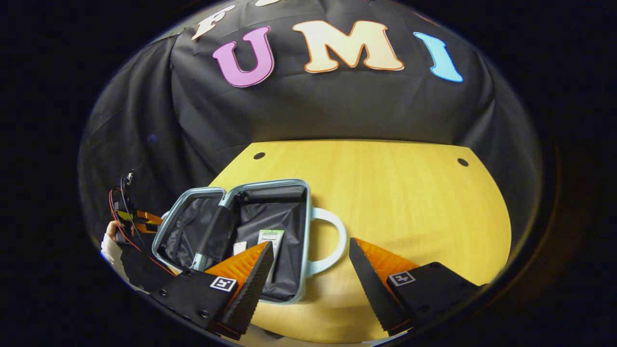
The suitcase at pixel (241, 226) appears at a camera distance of 14.0 inches.
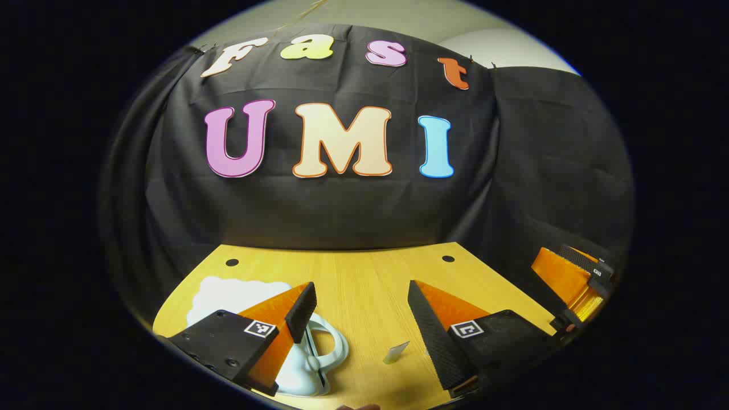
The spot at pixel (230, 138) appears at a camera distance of 18.8 inches.
